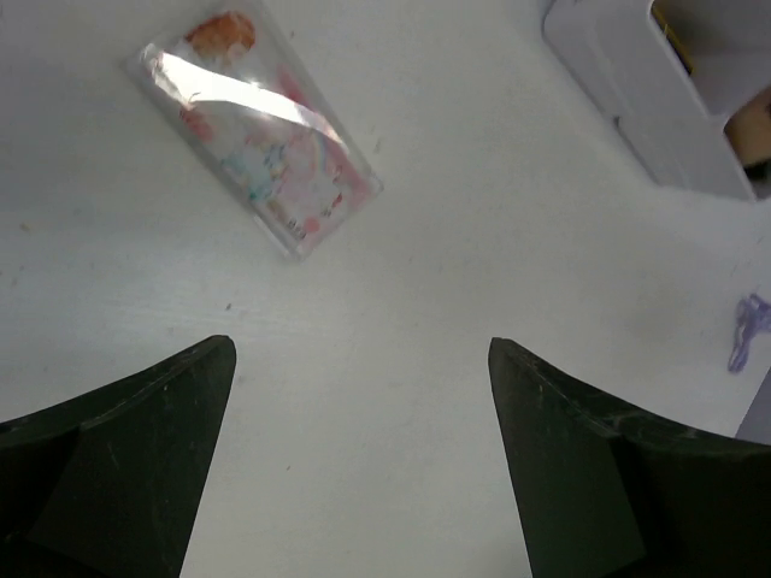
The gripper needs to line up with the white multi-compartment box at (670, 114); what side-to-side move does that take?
Right by 18.2 cm.
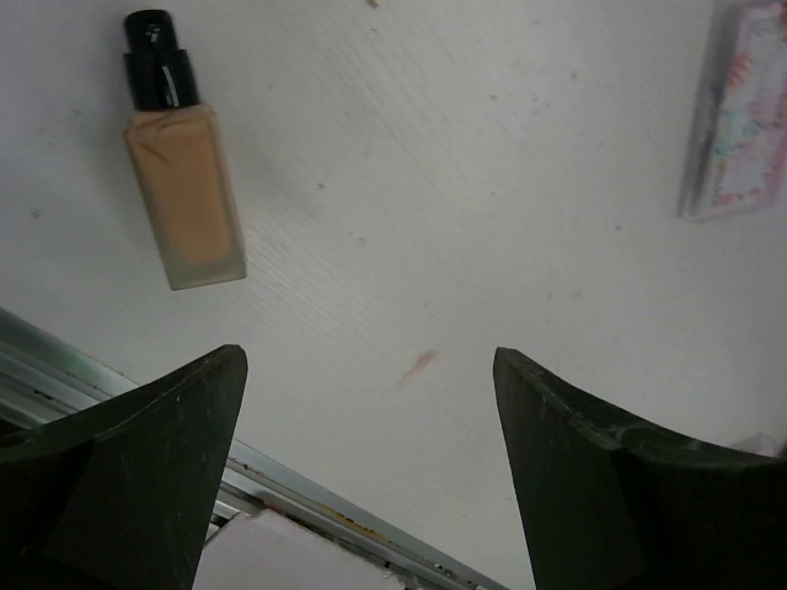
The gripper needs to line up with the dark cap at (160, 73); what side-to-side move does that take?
Left by 7.5 cm.
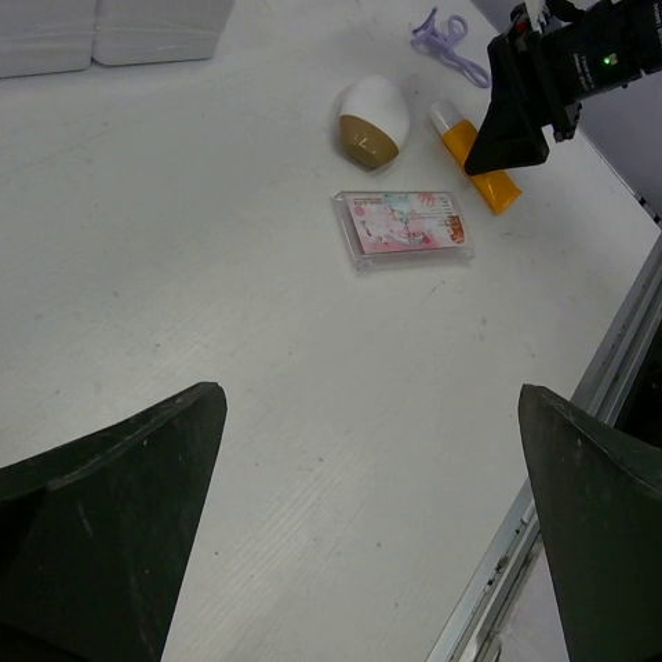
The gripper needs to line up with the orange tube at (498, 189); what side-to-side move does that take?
Right by 10.7 cm.
